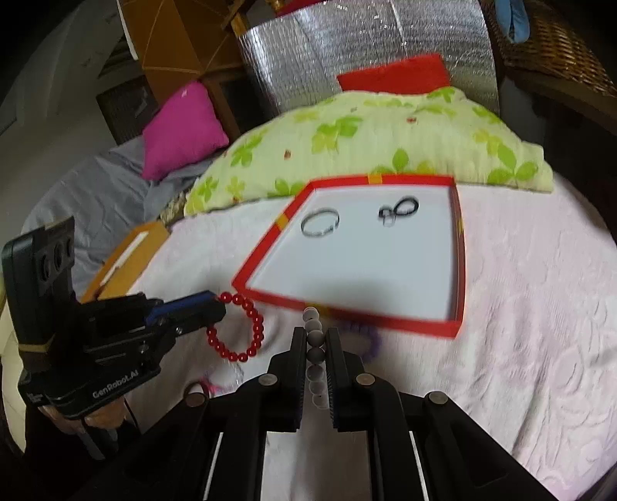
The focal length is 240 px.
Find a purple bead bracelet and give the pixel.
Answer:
(370,339)

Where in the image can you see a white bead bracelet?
(314,358)

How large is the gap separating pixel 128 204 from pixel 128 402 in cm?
71.5

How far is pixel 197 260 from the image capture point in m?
0.429

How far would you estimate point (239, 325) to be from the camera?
0.939 ft

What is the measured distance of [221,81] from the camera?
2.326 feet

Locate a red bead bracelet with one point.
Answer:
[247,332]

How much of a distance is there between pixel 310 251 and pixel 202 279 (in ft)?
0.650

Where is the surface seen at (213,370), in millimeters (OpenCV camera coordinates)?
(-119, 118, 250)

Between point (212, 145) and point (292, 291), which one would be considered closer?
point (292, 291)

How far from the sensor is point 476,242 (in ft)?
0.829

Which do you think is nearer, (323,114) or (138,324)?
(138,324)

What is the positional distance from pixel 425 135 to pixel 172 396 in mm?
552

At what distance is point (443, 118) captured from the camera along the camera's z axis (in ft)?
1.044

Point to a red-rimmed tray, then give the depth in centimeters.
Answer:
(347, 312), 22.0 centimeters

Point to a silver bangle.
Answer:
(320,222)

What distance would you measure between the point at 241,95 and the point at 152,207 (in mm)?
647

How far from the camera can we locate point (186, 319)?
0.466 ft

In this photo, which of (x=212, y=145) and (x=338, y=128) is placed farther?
(x=212, y=145)

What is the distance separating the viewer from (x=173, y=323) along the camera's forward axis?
5.31 inches

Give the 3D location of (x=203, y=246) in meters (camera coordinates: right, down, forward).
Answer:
(-0.227, -0.052, 0.456)

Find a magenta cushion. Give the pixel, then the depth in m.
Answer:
(181,127), 0.670 m

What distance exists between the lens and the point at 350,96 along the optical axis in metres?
0.508
